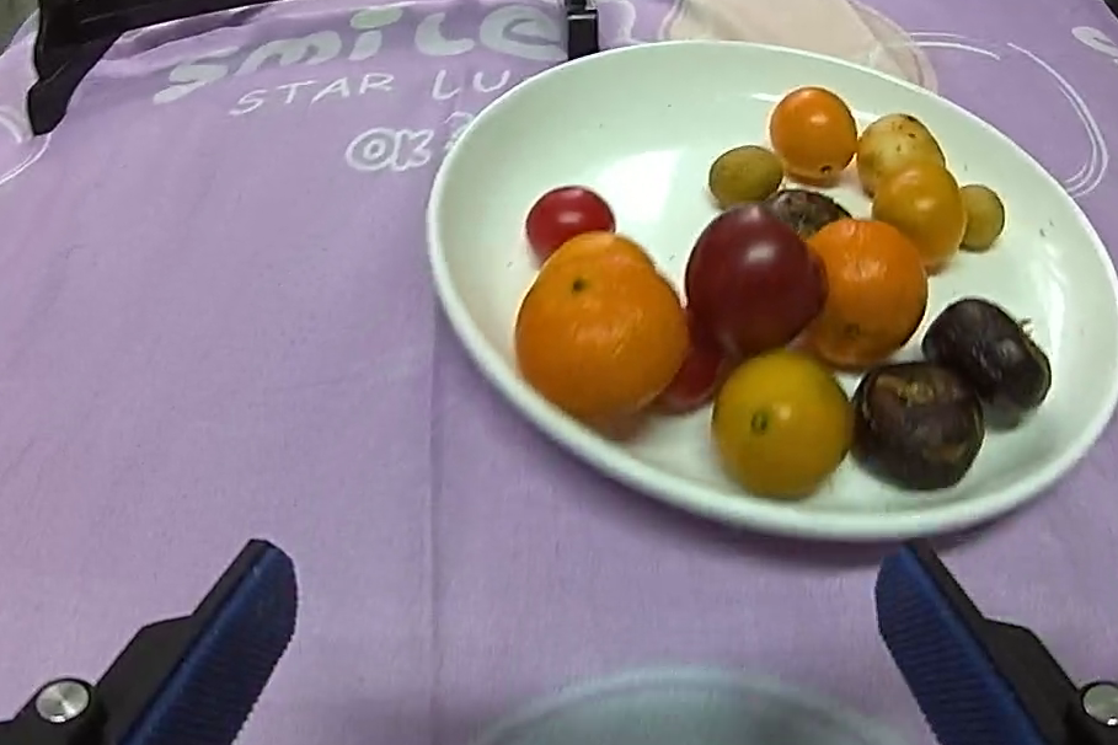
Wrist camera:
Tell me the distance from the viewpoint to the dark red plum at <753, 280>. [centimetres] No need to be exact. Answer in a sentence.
The dark red plum at <753, 280> sits 19 centimetres from the camera.

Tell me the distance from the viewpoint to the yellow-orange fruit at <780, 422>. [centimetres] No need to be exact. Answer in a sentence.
The yellow-orange fruit at <780, 422> sits 18 centimetres from the camera.

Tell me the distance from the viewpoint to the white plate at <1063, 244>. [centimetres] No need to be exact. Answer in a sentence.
The white plate at <1063, 244> sits 26 centimetres from the camera.

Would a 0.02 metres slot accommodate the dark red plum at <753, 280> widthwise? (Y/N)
N

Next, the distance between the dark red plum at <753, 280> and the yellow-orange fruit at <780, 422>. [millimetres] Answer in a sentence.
The real-world distance between the dark red plum at <753, 280> and the yellow-orange fruit at <780, 422> is approximately 37 millimetres.

